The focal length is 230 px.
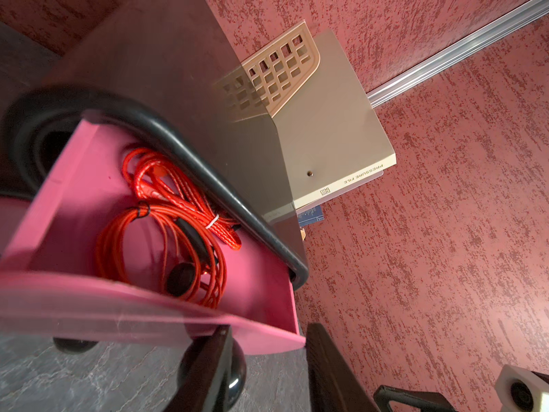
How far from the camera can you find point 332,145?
0.336 m

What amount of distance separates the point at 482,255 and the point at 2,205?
78.1 cm

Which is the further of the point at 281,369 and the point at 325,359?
the point at 281,369

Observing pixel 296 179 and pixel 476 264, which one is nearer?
pixel 296 179

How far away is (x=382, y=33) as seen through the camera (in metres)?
0.460

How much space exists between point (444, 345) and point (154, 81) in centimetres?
76.4

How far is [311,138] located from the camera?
0.349 metres

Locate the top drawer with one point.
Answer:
[60, 200]

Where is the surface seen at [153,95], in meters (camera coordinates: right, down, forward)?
(-0.045, -0.038, 0.084)

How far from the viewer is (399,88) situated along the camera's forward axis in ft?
2.110

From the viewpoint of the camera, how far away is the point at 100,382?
187mm

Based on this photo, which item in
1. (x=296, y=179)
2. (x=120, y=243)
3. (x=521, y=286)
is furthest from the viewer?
(x=521, y=286)

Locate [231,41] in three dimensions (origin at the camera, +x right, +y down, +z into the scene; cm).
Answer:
(-6.7, -24.0, 35.6)

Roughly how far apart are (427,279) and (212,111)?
0.673 meters

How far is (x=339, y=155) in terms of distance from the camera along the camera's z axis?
0.331 m

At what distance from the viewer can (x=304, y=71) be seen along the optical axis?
1.177 feet

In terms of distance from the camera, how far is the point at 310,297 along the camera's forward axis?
69.1 centimetres

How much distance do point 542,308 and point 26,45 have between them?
38.09 inches
